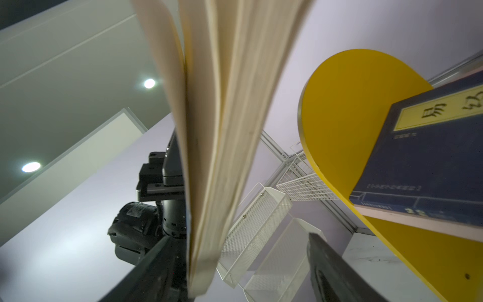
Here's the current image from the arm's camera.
**Question:** Between the navy book and the image centre, which has the smaller pixel x-coordinate, the object or the centre?
**Answer:** the centre

**Question:** If you stood in front of the camera looking at it, would the navy book be on your right?
**Answer:** no

